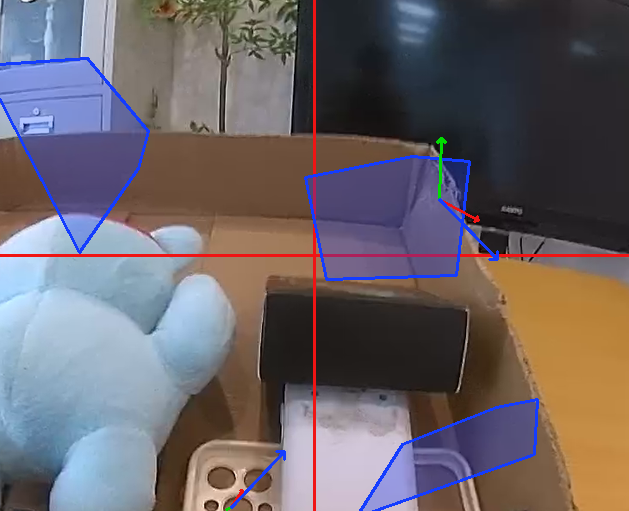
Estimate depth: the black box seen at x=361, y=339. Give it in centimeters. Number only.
26
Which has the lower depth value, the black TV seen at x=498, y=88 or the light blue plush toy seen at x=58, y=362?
light blue plush toy
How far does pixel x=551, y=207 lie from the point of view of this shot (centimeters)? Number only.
129
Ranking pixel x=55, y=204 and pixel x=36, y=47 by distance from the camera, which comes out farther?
pixel x=36, y=47
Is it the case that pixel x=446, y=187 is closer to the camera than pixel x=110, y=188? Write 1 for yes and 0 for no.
1
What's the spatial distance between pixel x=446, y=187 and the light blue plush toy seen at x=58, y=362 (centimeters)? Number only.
30
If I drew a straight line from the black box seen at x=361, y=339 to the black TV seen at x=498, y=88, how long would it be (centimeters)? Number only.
116
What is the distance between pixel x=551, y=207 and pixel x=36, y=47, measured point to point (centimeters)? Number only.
140
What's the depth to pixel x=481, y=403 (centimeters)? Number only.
28
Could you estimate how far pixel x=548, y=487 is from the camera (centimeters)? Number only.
20
